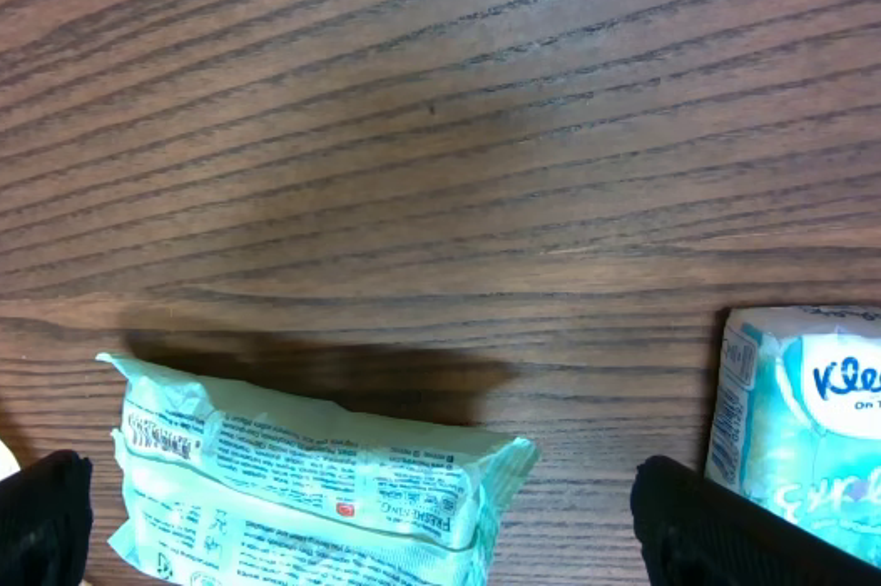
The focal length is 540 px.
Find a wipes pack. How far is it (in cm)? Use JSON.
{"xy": [811, 434], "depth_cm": 12.5}
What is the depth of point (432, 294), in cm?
15.7
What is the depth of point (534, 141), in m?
0.14
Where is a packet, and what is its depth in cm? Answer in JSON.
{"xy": [288, 491], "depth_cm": 15.0}
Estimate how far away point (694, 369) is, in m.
0.15
